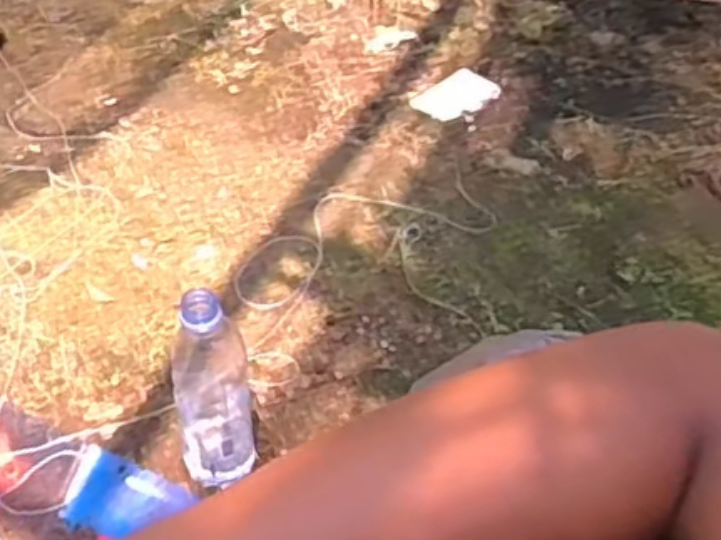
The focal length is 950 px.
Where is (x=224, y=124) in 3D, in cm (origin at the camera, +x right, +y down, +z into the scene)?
(-19.6, -21.0, 135.2)

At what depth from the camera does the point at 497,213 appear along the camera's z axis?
4.013 ft

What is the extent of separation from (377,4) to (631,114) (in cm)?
47.4

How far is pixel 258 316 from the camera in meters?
1.05

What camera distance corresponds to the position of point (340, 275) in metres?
1.11

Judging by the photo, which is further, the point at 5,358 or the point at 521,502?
the point at 5,358

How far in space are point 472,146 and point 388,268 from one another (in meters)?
0.32

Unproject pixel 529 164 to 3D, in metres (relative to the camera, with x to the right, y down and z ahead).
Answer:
(0.222, -0.143, 1.328)

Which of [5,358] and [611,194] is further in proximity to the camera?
[611,194]

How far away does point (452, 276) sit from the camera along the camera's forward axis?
111.4cm

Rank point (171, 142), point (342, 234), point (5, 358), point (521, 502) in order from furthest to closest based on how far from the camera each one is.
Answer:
point (171, 142), point (342, 234), point (5, 358), point (521, 502)

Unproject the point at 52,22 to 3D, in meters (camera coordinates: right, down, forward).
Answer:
(-0.535, -0.433, 1.591)

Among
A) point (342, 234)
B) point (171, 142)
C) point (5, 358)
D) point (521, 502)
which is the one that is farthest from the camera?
point (171, 142)

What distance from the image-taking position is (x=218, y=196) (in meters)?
1.21

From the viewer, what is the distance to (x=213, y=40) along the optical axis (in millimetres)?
1557

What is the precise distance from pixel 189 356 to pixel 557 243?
552 mm

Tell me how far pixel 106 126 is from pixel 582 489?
114.0cm

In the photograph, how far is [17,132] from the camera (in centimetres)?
129.4

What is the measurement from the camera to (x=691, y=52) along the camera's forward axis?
154.0 cm

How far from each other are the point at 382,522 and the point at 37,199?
976 millimetres

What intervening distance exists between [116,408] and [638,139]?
828 millimetres

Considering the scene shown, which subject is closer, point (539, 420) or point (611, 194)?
point (539, 420)

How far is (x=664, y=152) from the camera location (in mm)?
1350
